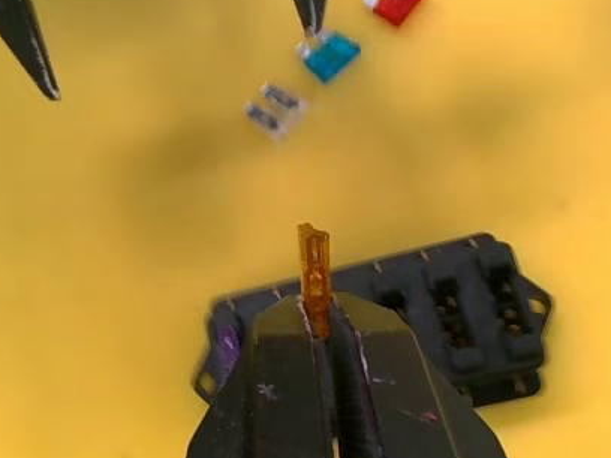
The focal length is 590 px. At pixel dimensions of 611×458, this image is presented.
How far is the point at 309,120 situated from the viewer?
216 mm

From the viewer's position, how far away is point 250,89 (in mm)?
222

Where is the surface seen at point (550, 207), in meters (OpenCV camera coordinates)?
(0.080, -0.007, 0.197)

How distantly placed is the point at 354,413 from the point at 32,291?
0.164 meters

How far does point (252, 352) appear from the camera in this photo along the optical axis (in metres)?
0.075

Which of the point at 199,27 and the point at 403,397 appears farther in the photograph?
the point at 199,27

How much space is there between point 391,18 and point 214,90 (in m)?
0.071

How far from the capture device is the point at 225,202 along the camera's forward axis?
0.677 feet

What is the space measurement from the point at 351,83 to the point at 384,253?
68 millimetres

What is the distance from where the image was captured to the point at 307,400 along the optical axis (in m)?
0.067

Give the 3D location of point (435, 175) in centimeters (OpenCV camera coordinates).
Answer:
(4.4, -1.8, 20.5)

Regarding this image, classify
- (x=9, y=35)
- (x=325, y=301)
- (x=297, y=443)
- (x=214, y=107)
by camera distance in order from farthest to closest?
(x=214, y=107) → (x=9, y=35) → (x=325, y=301) → (x=297, y=443)

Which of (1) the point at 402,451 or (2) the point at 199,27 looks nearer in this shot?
(1) the point at 402,451

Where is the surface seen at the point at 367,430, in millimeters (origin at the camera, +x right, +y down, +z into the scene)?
(7, 23, 65)

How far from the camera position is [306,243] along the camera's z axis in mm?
97

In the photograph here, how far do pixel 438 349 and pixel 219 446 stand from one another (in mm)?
103

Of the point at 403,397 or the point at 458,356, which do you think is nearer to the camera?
the point at 403,397

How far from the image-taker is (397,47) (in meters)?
0.225

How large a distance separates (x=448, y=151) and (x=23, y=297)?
0.518ft

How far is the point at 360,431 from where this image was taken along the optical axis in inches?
2.66

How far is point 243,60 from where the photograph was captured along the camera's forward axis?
0.227 meters

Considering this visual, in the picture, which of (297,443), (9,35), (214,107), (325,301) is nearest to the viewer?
(297,443)

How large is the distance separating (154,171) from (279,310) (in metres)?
0.140
